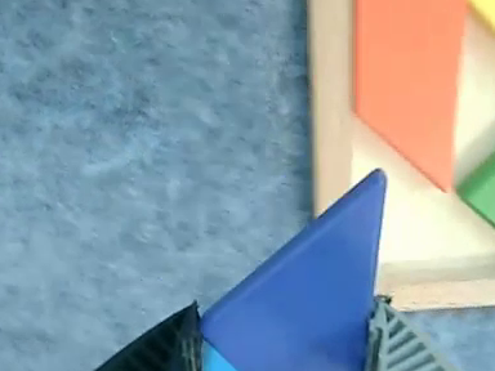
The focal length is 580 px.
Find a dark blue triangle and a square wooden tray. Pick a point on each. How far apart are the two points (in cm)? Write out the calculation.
Dark blue triangle: at (289, 326), depth ~ 11.9 cm
Square wooden tray: at (444, 259), depth ~ 17.0 cm
Gap in the image plane ~ 5.0 cm
Depth gap = 17.0 - 11.9 = 5.1 cm
Straight-line distance = sqrt(gap in the image plane**2 + depth gap**2) = sqrt(5.0**2 + 5.1**2) = 7.1 cm
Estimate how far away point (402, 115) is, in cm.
14.7
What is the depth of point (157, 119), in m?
0.16
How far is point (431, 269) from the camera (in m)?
0.17
